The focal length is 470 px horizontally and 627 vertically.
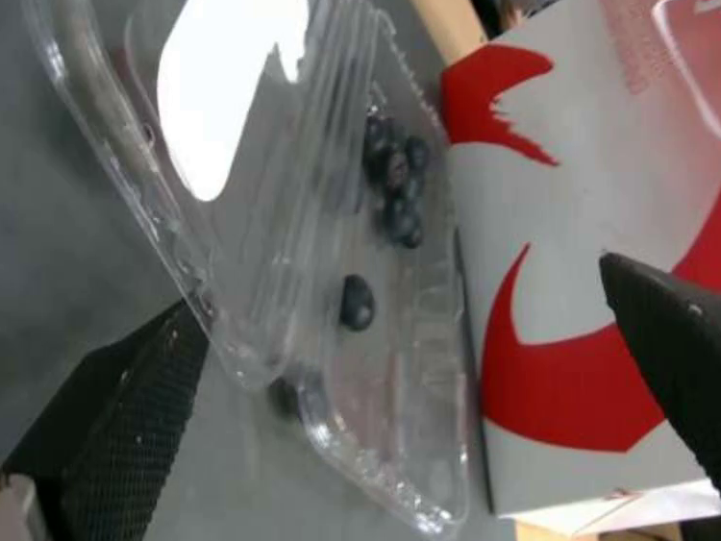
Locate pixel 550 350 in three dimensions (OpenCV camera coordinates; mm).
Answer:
(121, 38, 297)

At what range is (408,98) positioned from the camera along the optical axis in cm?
30.0

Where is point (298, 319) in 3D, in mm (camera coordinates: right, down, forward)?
(-22, 13, 164)

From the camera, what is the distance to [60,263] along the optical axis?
3.96 inches

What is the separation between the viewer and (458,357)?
265 millimetres

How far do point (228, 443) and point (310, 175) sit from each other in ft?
0.320

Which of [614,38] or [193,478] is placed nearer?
[193,478]

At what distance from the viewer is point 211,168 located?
0.153 metres

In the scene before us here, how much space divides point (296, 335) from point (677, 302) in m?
0.110

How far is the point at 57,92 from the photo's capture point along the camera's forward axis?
109 mm

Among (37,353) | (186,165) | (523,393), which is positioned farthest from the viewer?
(523,393)

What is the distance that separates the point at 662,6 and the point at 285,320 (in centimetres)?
30.0

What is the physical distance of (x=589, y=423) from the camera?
275 mm

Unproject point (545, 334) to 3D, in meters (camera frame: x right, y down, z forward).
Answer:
(0.119, 0.031, 0.300)

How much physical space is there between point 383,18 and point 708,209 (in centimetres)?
20.7

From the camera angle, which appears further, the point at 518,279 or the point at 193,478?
the point at 518,279

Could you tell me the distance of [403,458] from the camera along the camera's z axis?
0.198 meters

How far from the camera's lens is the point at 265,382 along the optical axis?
143mm

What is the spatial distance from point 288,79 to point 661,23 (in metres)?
0.249

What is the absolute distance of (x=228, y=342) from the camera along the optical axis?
13.6 centimetres

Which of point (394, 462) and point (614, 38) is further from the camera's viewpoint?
point (614, 38)

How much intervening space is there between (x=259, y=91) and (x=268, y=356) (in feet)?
0.270

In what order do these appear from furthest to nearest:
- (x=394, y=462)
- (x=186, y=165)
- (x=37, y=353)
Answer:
(x=394, y=462) → (x=186, y=165) → (x=37, y=353)
